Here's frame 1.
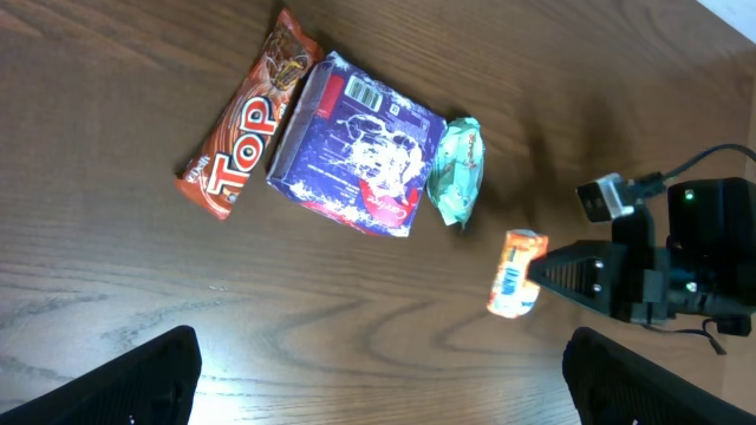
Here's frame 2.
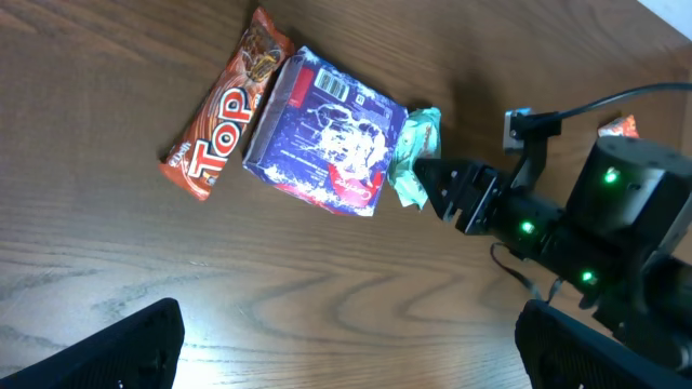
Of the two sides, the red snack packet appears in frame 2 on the left.
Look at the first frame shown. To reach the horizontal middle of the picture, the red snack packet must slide right.
